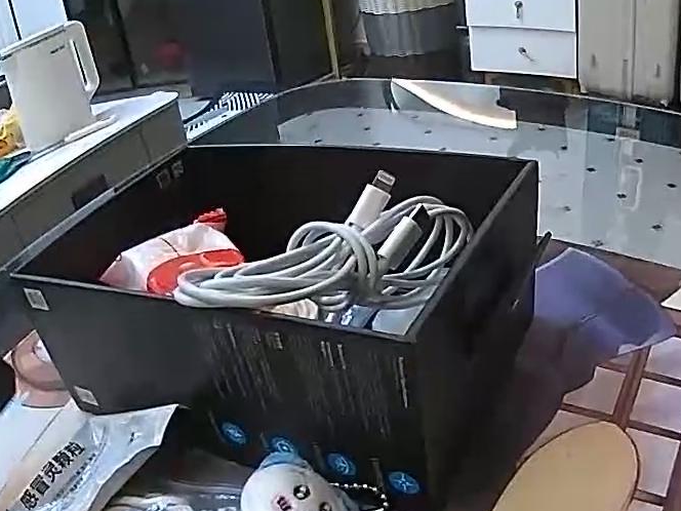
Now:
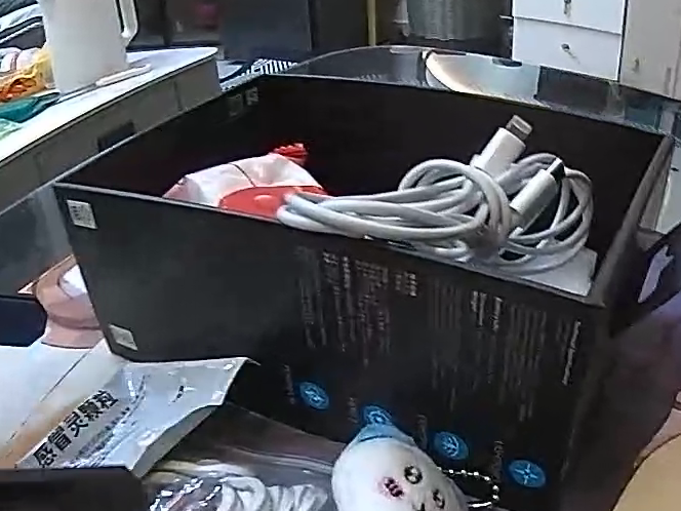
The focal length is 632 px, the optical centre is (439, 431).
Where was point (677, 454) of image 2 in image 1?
[558, 451]
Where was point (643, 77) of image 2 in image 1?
[601, 71]
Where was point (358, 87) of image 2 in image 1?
[263, 154]
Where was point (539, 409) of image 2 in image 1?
[395, 429]
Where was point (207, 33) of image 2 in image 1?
[173, 73]
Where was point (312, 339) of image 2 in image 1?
[221, 388]
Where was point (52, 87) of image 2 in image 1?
[23, 147]
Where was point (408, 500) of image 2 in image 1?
out of view
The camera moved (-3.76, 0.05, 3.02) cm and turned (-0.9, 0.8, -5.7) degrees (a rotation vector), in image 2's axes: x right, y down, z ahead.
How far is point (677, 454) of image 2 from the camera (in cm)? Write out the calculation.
Same point in image 1: (558, 451)
Lens distortion: too large to triangulate
Estimated depth ≈ 19.1 cm
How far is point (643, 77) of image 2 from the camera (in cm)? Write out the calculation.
Same point in image 1: (601, 71)
Lens distortion: too large to triangulate
Estimated depth ≈ 157.1 cm
